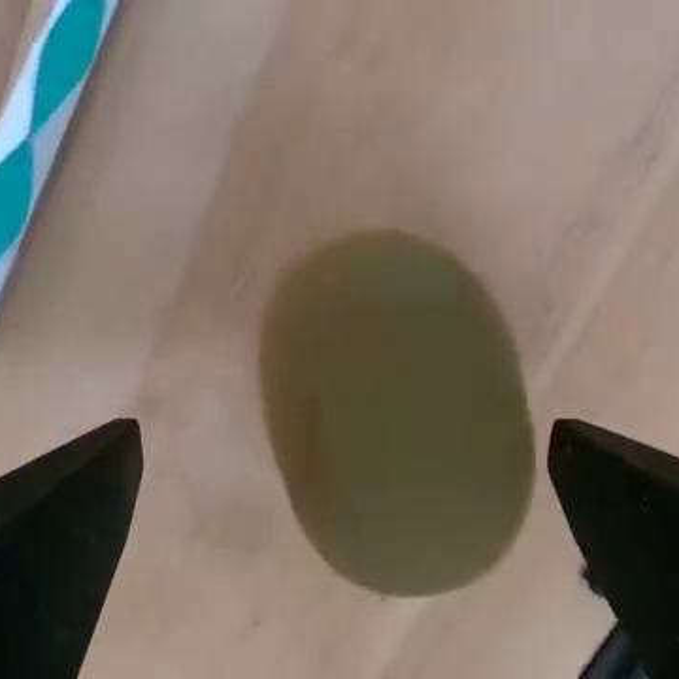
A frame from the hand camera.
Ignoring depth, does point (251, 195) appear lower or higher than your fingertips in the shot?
In the shot, point (251, 195) appears higher than the fingertips.
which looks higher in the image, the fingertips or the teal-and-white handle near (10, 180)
In the image, the teal-and-white handle near (10, 180) appears higher than the fingertips.
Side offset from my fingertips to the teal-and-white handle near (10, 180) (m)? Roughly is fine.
From here, 0.07 metres to the left.
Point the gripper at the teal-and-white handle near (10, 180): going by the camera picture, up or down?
I'd say up.
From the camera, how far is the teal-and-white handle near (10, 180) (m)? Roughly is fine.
The depth is 0.12 metres.
